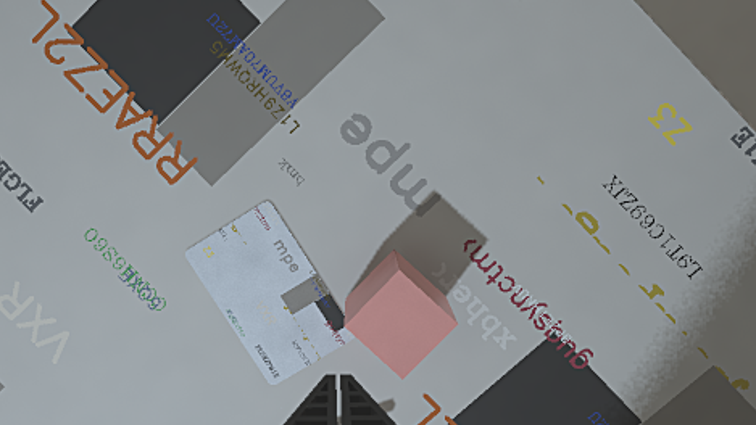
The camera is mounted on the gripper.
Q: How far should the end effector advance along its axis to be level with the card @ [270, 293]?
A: ~149 millimetres.
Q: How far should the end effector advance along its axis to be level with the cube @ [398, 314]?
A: ~110 millimetres.
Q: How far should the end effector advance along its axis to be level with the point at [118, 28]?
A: ~153 millimetres.
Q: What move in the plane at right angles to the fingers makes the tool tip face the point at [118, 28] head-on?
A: 111 millimetres to the left, 115 millimetres up.
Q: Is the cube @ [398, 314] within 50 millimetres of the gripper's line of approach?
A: Yep.
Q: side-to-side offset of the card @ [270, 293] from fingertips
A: 34 millimetres to the left.
